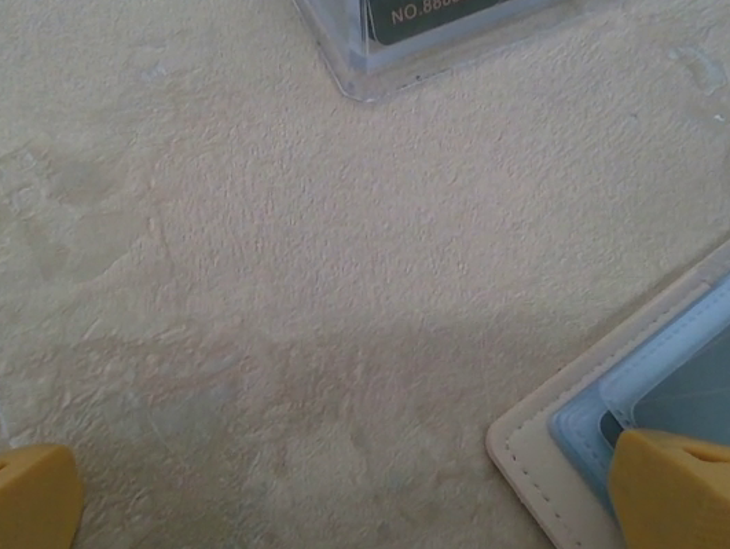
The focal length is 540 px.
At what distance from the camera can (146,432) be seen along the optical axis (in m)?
0.10

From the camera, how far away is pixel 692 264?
0.387 feet

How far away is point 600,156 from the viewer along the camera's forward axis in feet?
0.40

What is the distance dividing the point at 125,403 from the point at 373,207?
2.44 inches

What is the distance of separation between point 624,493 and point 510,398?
2.4cm

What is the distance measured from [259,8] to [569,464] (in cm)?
11.7

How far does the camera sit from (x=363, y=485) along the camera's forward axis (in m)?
0.10

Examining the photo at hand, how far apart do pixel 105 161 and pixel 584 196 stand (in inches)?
4.04

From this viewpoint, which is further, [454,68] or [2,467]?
[454,68]

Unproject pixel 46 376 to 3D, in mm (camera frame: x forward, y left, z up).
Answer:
(98, 60, -19)

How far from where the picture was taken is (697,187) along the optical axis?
12.2 centimetres

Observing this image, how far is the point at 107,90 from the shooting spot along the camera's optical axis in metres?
0.11

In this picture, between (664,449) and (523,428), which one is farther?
(523,428)

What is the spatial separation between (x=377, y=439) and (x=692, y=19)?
4.90 inches

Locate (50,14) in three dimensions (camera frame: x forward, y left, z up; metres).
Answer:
(0.114, 0.070, 0.058)

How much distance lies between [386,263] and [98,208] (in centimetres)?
6.0

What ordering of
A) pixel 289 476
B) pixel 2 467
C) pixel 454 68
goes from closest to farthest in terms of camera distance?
pixel 2 467, pixel 289 476, pixel 454 68

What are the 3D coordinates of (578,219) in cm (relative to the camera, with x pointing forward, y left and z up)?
(11.7, -4.6, 1.2)

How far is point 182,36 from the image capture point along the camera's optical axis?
0.380 ft

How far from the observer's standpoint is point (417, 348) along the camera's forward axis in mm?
107

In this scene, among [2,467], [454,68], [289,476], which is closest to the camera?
[2,467]

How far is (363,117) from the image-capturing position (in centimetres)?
11.7
